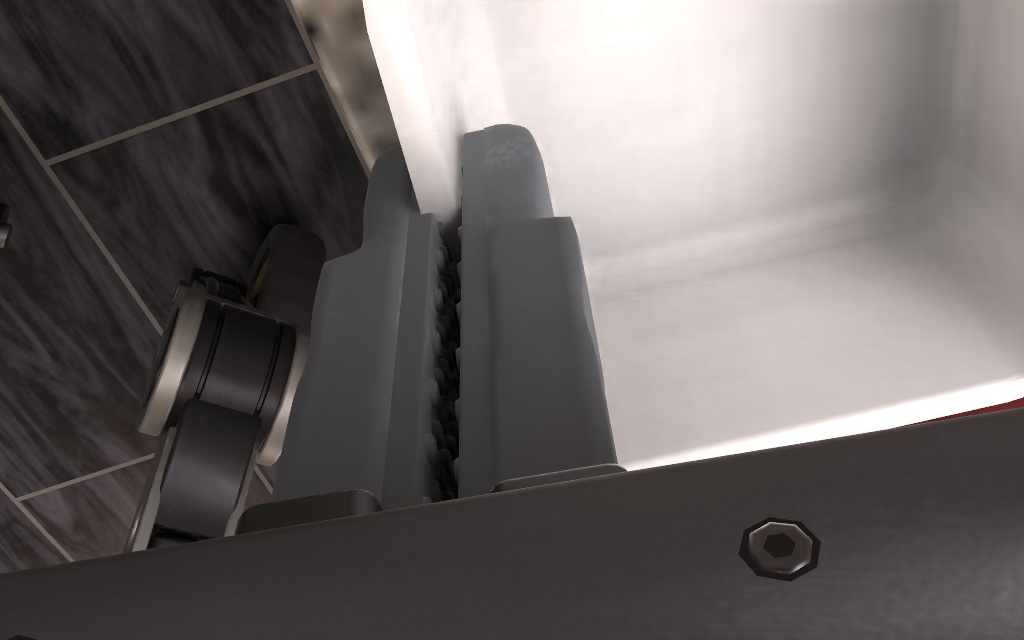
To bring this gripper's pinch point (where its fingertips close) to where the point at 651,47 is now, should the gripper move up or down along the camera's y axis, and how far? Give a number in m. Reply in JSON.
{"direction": "up", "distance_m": 0.027}

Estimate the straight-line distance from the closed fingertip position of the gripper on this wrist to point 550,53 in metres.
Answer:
0.032

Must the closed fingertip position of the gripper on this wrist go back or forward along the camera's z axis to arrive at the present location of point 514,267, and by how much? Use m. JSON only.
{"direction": "back", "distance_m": 0.039}

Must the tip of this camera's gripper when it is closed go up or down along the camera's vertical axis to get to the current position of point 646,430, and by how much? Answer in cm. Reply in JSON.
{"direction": "down", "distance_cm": 3.8}

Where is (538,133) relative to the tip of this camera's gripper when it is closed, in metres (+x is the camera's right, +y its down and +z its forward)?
(0.012, -0.013, 0.023)

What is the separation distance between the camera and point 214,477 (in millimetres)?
612

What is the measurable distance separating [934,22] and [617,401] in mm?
86

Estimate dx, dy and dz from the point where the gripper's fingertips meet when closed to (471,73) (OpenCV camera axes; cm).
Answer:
(0.0, -2.1, 1.2)

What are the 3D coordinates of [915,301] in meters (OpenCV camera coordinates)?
(0.072, -0.003, 0.174)

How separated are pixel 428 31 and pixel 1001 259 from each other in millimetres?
109

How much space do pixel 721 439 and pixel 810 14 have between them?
0.074 m

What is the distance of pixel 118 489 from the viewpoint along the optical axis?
4.286ft

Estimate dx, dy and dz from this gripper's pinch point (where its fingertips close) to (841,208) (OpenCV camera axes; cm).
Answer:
(7.1, -0.2, 3.9)

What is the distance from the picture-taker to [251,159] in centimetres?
105.0

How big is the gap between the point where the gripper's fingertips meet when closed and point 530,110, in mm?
28

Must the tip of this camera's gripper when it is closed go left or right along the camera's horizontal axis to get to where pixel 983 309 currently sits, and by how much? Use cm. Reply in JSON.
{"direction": "right", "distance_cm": 8.9}

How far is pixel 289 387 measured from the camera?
634 millimetres

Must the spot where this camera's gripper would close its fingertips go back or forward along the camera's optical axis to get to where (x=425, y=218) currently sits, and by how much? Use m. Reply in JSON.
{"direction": "back", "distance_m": 0.025}

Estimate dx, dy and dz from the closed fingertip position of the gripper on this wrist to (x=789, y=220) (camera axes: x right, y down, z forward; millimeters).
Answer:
(61, 1, 39)

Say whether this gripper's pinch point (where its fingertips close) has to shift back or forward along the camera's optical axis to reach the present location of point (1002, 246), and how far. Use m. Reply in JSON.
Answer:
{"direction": "forward", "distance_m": 0.021}
